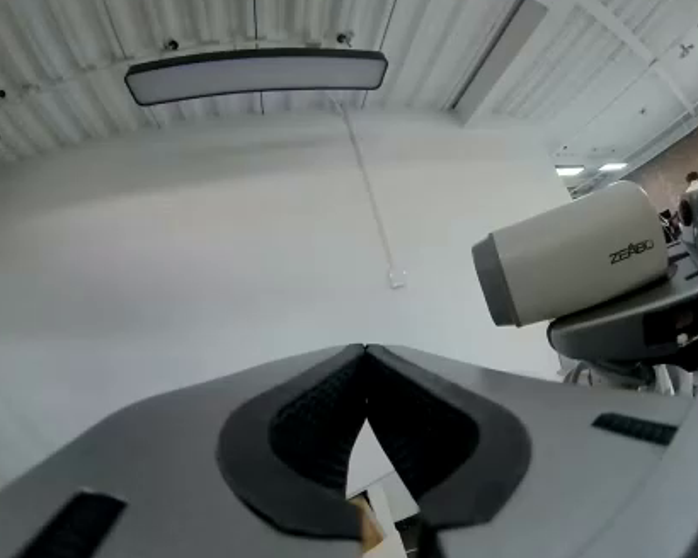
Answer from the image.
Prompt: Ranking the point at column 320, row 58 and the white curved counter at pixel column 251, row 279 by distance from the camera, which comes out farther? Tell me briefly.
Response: The farther one is the white curved counter at pixel column 251, row 279.

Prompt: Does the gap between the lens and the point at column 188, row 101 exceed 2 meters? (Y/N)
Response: N.

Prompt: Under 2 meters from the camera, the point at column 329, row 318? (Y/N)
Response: Y.

